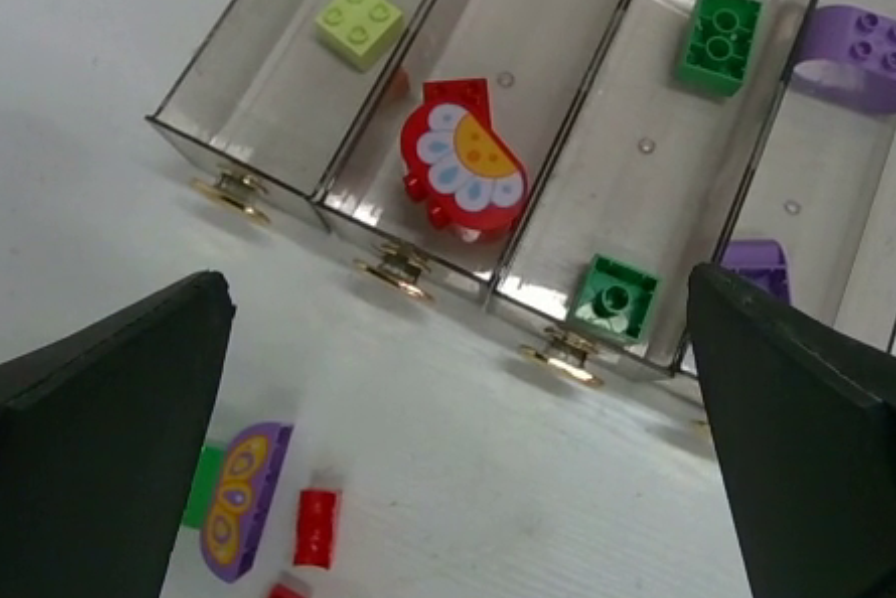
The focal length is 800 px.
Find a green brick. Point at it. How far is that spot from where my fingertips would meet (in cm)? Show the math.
Where the fingertips would meet: at (457, 285), depth ~ 14.9 cm
Green brick: at (357, 25), depth ~ 39.4 cm
Ahead = object depth - fingertip depth = 39.4 - 14.9 = 24.5 cm
Right of the fingertips ~ -5.8 cm
Down from the fingertips ~ -9.7 cm
Total distance = sqrt(ahead**2 + right**2 + down**2) = sqrt(24.5**2 + (-5.8)**2 + (-9.7)**2) = 27.0 cm
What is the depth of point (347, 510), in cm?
34.9
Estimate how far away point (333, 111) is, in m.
0.403
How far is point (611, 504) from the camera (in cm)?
35.4
